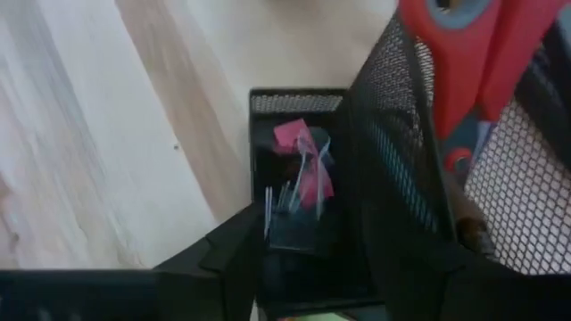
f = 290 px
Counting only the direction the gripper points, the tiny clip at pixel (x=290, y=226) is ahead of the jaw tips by 0.042 m.
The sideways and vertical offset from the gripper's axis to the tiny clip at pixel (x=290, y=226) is 0.009 m left and 0.034 m down.
